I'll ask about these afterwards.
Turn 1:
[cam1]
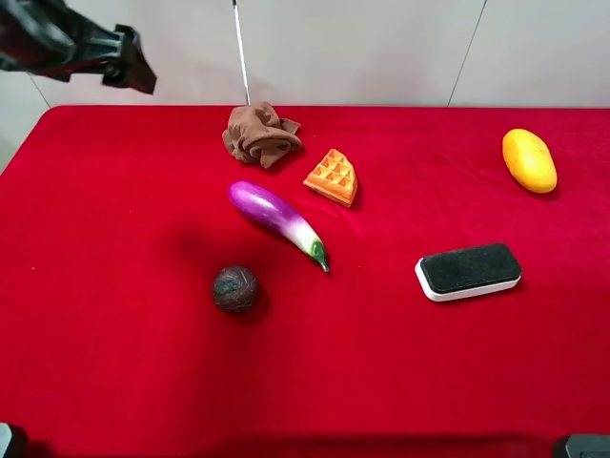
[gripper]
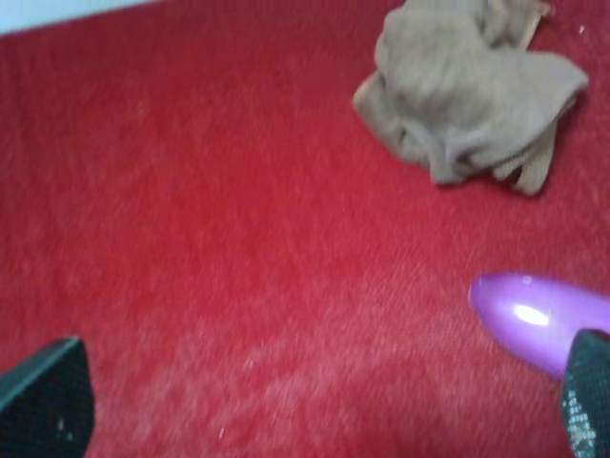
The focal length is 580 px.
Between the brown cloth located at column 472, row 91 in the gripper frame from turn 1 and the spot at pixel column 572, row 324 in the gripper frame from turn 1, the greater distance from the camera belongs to the brown cloth located at column 472, row 91 in the gripper frame from turn 1.
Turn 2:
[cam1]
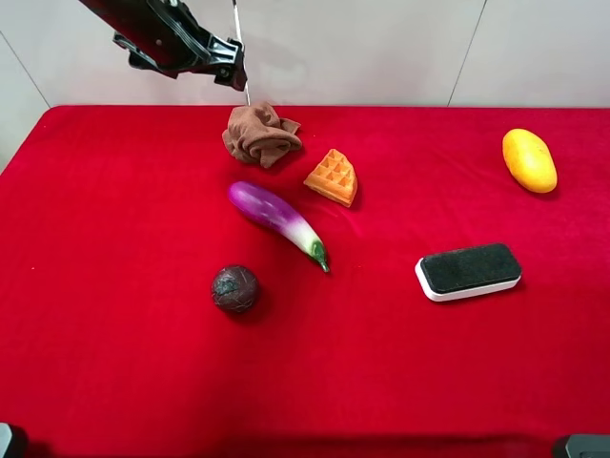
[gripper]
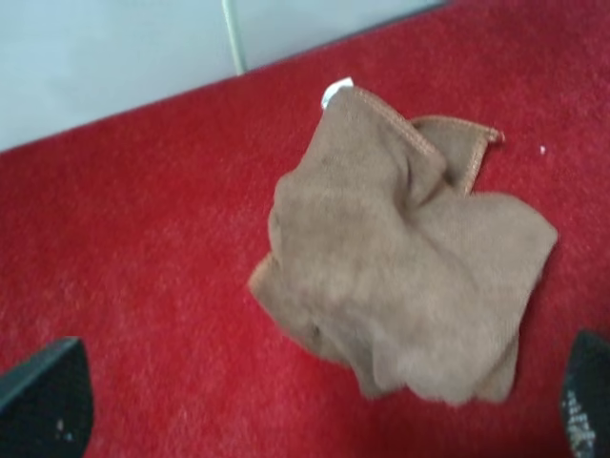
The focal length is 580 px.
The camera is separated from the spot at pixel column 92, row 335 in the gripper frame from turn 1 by 28.5 cm.
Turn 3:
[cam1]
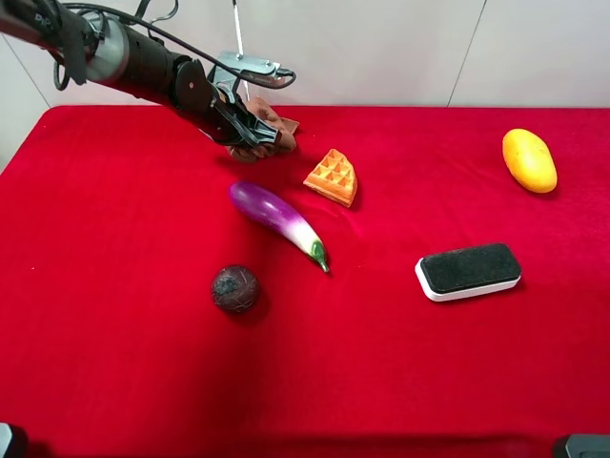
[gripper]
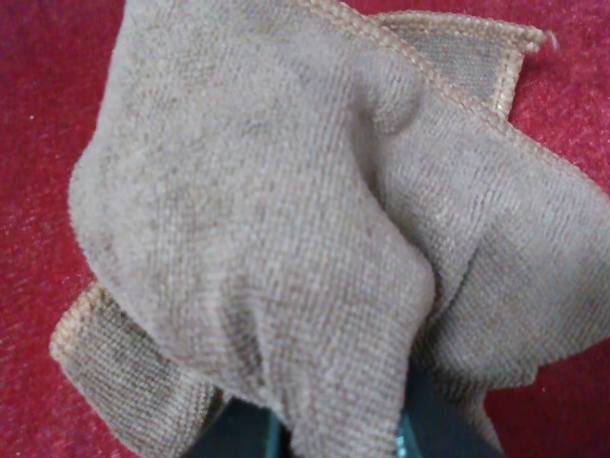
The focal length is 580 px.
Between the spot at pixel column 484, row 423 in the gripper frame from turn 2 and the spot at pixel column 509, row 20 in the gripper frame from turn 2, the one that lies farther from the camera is the spot at pixel column 509, row 20 in the gripper frame from turn 2.
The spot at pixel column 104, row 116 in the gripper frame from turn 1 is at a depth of 33.9 cm.
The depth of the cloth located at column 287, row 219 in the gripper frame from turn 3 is 9.1 cm.
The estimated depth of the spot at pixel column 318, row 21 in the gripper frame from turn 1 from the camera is 37.5 cm.
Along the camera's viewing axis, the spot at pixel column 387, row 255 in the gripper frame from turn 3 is 9.6 cm out.
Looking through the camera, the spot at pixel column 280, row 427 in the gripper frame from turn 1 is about 27.0 cm away.
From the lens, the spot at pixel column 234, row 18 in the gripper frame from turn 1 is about 37.4 cm away.
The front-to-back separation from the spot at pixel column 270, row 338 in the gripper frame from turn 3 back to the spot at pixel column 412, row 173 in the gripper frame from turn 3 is 3.5 cm.
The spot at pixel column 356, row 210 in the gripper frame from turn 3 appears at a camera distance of 9.6 cm.
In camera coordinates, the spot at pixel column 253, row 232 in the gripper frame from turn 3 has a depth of 9.0 cm.
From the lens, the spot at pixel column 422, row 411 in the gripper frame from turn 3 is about 8.9 cm away.
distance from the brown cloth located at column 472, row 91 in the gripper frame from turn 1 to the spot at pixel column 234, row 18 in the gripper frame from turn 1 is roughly 16.4 cm
